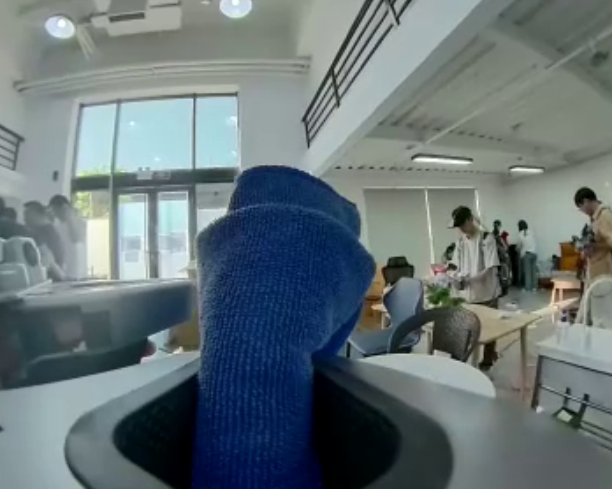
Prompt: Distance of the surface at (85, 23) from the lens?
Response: 267 centimeters

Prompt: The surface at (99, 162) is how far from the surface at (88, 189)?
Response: 58 centimeters

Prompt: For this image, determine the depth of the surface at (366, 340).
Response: 186 centimeters

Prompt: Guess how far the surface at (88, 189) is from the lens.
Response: 407 centimeters

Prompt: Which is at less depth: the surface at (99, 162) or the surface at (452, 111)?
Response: the surface at (452, 111)

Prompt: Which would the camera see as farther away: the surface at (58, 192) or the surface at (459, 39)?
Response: the surface at (58, 192)

